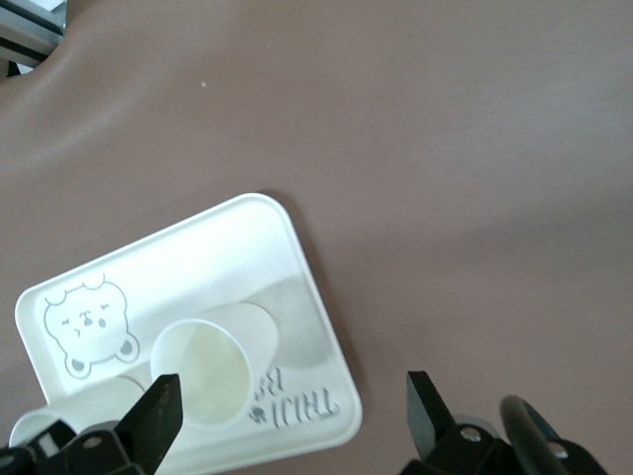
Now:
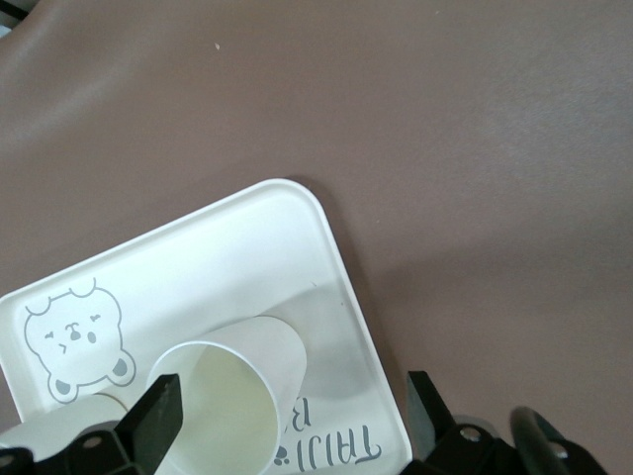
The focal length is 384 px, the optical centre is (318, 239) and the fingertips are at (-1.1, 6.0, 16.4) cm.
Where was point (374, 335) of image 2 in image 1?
[331, 317]
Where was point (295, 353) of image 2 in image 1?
[268, 331]
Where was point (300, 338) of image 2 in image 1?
[272, 320]
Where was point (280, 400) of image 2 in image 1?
[255, 367]
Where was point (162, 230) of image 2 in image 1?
[160, 234]
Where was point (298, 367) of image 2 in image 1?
[271, 342]
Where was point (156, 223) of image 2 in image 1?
[155, 228]
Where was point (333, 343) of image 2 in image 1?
[299, 323]
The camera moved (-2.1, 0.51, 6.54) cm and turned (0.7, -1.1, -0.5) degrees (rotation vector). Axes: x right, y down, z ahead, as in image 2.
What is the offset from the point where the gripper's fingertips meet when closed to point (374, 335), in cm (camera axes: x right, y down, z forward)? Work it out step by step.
In image 1: (331, 317)
Lens distortion: small
Without the rotation = (331, 317) rotated by (-0.7, 1.1, 0.5) degrees = (338, 322)
Disparity in x = 338 - 374 = -36 px
Pixels from centre = 338 - 318 = 20 px
Depth = (focal length × move right - pixels from centre × move ahead) / disparity = (384 × (-2.1) - 20 × 6.54) / (-36) = (-806.4 - 130.8) / (-36) = -937.2 / (-36) = 26.0 cm
Right of the camera = (x - centre x) × depth / focal length = (374 - 318) × 26.0 / 384 = 3.8 cm
Down from the camera = (y - centre y) × depth / focal length = (335 - 239) × 26.0 / 384 = 6.5 cm
From the fingertips = (right, down, depth) - fingertips = (3.8, 6.5, 26.0) - (-1.1, 6.0, 16.4) = (4.9, 0.5, 9.6) cm
If I closed now, would that point be between the fingertips? no
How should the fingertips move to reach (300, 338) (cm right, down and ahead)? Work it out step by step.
In image 1: (272, 320)
Lens distortion: small
Without the rotation = (272, 320) rotated by (-0.7, 1.1, 0.5) degrees = (279, 324)
Disparity in x = 279 - 300 = -21 px
Pixels from centre = 279 - 318 = -39 px
Depth = (focal length × move right - pixels from centre × move ahead) / disparity = (384 × (-2.1) - (-39) × 6.54) / (-21) = (-806.4 - (-255.06)) / (-21) = -551.34 / (-21) = 26.3 cm
Right of the camera = (x - centre x) × depth / focal length = (300 - 318) × 26.3 / 384 = -1.2 cm
Down from the camera = (y - centre y) × depth / focal length = (338 - 239) × 26.3 / 384 = 6.8 cm
From the fingertips = (right, down, depth) - fingertips = (-1.2, 6.8, 26.3) - (-1.1, 6.0, 16.4) = (-0.1, 0.8, 9.9) cm
If I closed now, would that point be between the fingertips? no
